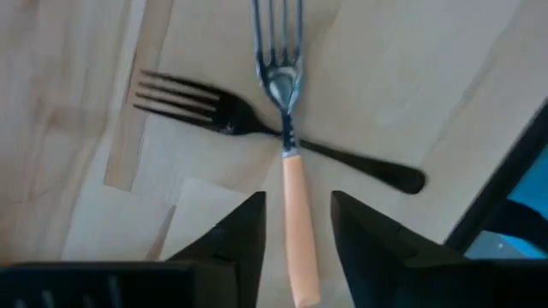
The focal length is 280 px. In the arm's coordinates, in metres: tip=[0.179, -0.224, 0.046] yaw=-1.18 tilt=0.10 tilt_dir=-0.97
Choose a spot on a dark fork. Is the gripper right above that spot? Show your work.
Dark fork: at (225, 115)
Where the gripper would land: (284, 159)
Offset right in the picture: about -0.032 m
Offset up in the picture: about 0.026 m
Picture right, in the arm's axes = (cos(yaw), sin(yaw)) = (cos(-1.18), sin(-1.18)) = (0.381, -0.925)
Picture up, in the arm's axes = (-sin(yaw), cos(yaw)) = (0.925, 0.381)
Move = offset right * picture right + offset up * picture up = -0.032 * (0.381, -0.925) + 0.026 * (0.925, 0.381) = (0.012, 0.040) m
Goal = tip + move = (0.179, -0.224) + (0.012, 0.040) = (0.191, -0.184) m
Distance to move = sqrt(0.012^2 + 0.040^2) = 0.042 m
Lined up (within 0.02 m)? 0.042 >= 0.02, so no
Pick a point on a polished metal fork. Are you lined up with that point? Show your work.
Polished metal fork: at (280, 69)
Where the gripper would land: (284, 159)
Offset right in the picture: about -0.002 m
Offset up in the picture: about 0.050 m
Picture right, in the arm's axes = (cos(yaw), sin(yaw)) = (cos(-1.18), sin(-1.18)) = (0.381, -0.925)
Picture up, in the arm's axes = (-sin(yaw), cos(yaw)) = (0.925, 0.381)
Move = offset right * picture right + offset up * picture up = -0.002 * (0.381, -0.925) + 0.050 * (0.925, 0.381) = (0.045, 0.021) m
Goal = tip + move = (0.179, -0.224) + (0.045, 0.021) = (0.224, -0.203) m
Distance to move = sqrt(0.045^2 + 0.021^2) = 0.050 m
Lined up (within 0.02 m)? 0.050 >= 0.02, so no
